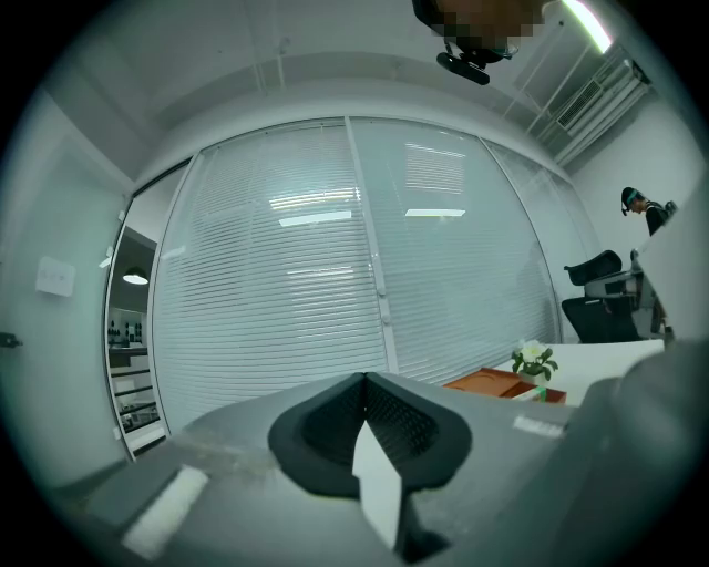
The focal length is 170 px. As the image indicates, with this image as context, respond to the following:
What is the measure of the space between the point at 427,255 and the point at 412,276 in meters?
0.112

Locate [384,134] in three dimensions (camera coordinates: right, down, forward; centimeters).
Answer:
(16.9, -89.3, 78.9)

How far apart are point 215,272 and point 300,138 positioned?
862 millimetres

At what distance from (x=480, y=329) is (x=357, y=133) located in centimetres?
118.9

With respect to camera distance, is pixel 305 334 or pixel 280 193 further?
pixel 280 193

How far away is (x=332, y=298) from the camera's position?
1.859ft

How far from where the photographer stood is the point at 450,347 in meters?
0.552

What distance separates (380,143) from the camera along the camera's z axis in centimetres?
76.4

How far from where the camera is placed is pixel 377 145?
2.481 feet

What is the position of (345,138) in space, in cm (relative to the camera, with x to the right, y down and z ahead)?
(-6.5, -82.6, 77.0)

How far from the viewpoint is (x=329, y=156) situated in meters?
0.727

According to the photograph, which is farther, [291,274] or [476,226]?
[476,226]

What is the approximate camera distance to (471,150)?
843mm

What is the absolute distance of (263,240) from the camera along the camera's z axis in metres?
0.603

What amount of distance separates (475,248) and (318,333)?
29.40 inches

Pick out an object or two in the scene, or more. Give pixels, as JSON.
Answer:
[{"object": "open box", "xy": [501, 384]}]

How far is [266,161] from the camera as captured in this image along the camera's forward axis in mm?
711

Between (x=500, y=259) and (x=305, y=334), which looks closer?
(x=305, y=334)
